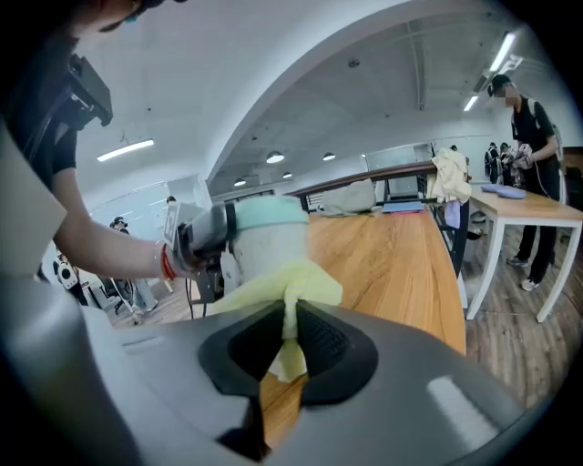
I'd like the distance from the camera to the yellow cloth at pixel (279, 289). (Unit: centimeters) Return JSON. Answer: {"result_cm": 10.9}
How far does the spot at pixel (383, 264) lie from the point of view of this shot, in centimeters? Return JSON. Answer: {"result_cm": 28.1}
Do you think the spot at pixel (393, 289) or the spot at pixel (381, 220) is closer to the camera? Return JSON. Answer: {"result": "spot at pixel (393, 289)"}
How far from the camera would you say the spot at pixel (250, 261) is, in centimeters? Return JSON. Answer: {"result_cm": 11.1}
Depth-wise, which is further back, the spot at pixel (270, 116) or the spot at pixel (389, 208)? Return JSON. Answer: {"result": "spot at pixel (270, 116)"}
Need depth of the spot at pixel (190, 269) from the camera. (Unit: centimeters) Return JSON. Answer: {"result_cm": 14.5}
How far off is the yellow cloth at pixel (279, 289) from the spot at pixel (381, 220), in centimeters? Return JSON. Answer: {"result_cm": 61.6}
